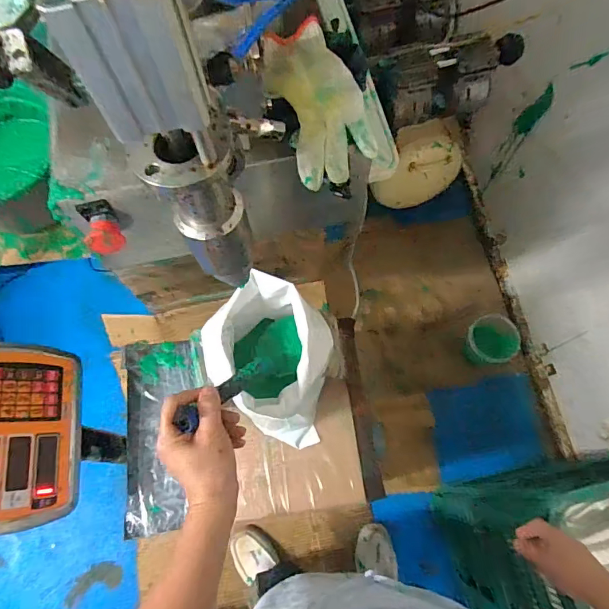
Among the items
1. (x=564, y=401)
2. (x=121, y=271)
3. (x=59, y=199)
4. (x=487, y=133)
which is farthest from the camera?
(x=487, y=133)

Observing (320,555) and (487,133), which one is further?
(487,133)

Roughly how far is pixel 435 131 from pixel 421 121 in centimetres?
7.3

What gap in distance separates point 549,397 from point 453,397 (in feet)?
0.907

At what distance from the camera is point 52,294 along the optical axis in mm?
1296

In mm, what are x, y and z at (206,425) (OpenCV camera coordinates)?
(-93, 116, 401)

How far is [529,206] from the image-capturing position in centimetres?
123.7

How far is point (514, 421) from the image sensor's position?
1.179m

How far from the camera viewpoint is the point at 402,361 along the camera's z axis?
124.5cm

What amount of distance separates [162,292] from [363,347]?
59.5 cm

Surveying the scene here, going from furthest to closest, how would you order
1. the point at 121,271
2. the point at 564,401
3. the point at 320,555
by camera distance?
the point at 564,401
the point at 320,555
the point at 121,271

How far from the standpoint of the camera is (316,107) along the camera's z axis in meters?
0.413

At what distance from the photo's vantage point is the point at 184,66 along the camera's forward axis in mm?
158

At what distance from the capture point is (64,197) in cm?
42.9

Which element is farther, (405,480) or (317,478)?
(405,480)

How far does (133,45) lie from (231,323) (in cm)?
41.3

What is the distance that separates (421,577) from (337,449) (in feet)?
2.021

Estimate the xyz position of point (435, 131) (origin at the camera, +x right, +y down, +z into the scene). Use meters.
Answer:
(0.358, -0.473, 1.188)

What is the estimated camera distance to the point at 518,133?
4.041ft

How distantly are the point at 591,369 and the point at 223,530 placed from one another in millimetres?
1081

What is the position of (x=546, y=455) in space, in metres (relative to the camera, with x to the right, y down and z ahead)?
(0.642, 0.401, 1.124)

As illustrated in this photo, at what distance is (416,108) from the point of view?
1087 millimetres

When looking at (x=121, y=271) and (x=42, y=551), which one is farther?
(x=42, y=551)
